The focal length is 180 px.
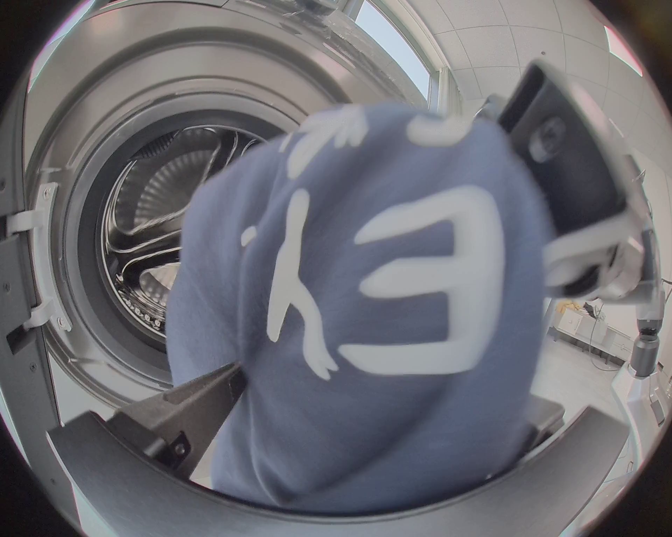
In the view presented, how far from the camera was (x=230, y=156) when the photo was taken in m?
0.34

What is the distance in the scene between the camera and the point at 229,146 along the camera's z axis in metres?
0.33

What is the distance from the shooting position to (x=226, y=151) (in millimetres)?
333

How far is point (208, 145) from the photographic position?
0.31 m

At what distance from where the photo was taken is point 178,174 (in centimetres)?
28.4

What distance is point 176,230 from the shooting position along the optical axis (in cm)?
30.2
